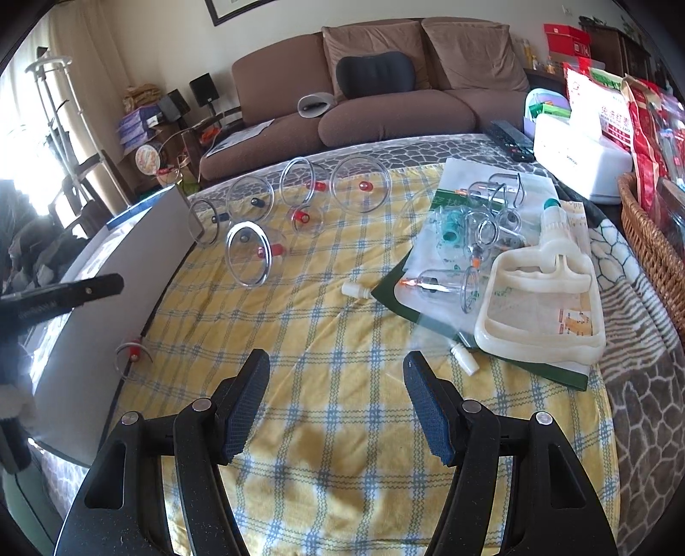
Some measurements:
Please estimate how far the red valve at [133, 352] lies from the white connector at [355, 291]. roughly 282 millimetres
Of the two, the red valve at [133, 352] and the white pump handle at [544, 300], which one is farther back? the red valve
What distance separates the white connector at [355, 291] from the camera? roughly 230 millimetres
